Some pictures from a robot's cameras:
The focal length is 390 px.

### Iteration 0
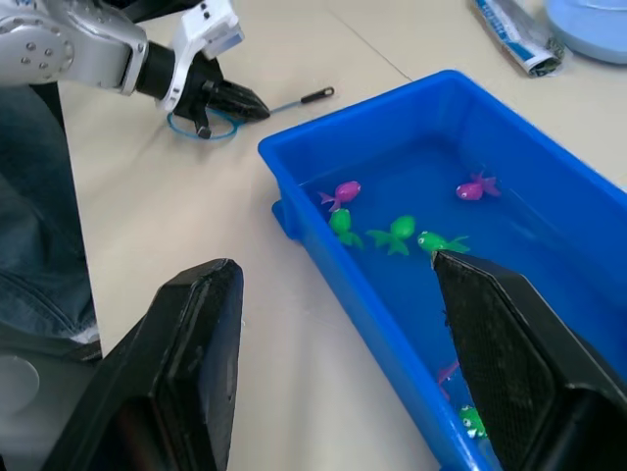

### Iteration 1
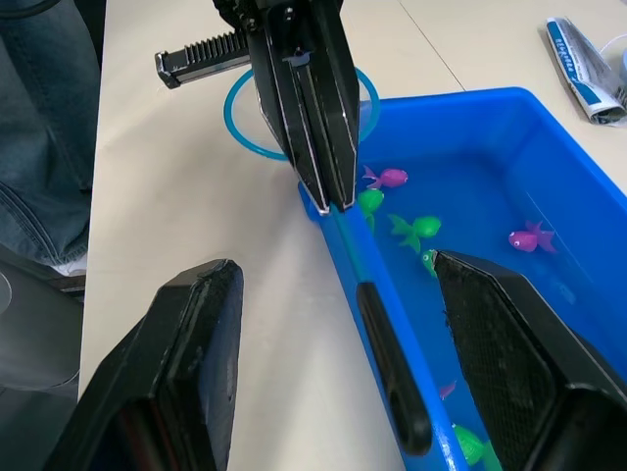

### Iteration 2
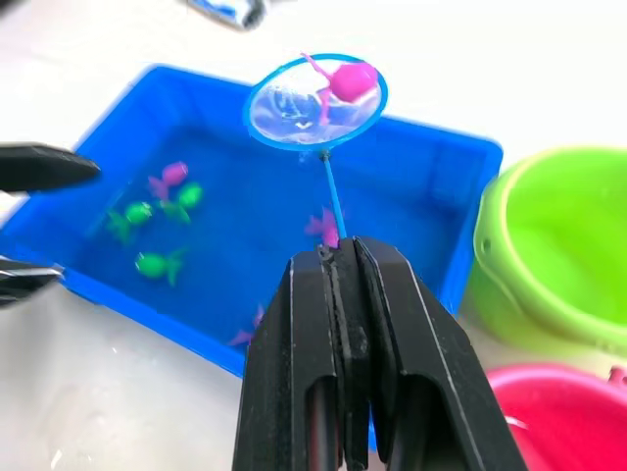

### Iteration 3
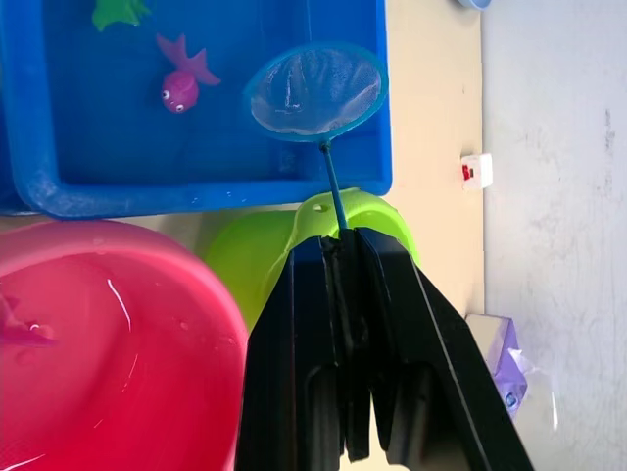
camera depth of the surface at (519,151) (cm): 55.2
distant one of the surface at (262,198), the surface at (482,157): surface at (482,157)
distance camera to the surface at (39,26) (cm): 10.9
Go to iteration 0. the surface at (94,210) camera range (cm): 36.2
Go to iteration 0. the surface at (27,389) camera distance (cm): 32.2
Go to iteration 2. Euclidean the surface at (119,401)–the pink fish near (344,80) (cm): 25.5
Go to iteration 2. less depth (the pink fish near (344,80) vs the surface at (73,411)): pink fish near (344,80)
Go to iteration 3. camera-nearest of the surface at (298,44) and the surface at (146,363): surface at (146,363)
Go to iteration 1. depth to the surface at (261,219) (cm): 30.5
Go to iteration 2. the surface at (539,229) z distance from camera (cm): 26.2
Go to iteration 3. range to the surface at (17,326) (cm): 15.7
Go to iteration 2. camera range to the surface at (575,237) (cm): 24.9
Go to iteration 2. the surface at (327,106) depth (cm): 20.4
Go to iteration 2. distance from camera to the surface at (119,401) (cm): 26.1
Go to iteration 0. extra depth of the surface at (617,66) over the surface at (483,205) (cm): 12.9
